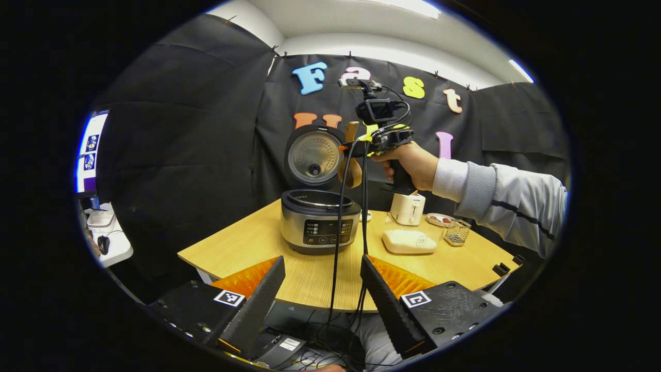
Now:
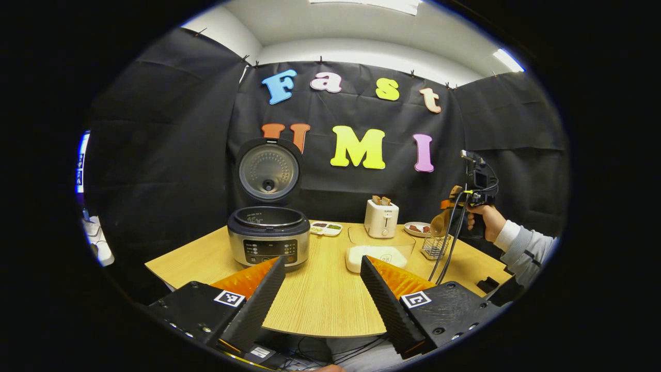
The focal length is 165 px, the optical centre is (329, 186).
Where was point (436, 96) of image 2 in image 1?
[458, 97]
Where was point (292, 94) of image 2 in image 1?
[323, 86]
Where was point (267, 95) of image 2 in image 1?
[298, 85]
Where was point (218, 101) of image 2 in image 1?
[248, 88]
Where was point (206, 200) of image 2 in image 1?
[233, 185]
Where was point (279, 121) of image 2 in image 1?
[311, 111]
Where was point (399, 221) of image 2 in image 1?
[424, 211]
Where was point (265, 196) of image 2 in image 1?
[311, 180]
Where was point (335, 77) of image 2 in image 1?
[365, 72]
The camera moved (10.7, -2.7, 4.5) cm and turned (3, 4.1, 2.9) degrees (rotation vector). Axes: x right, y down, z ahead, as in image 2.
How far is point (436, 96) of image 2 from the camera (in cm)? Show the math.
In image 1: (458, 97)
Lens distortion: too large to triangulate
Depth ≈ 91.3 cm
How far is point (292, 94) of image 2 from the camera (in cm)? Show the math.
In image 1: (323, 86)
Lens distortion: too large to triangulate
Depth ≈ 97.1 cm
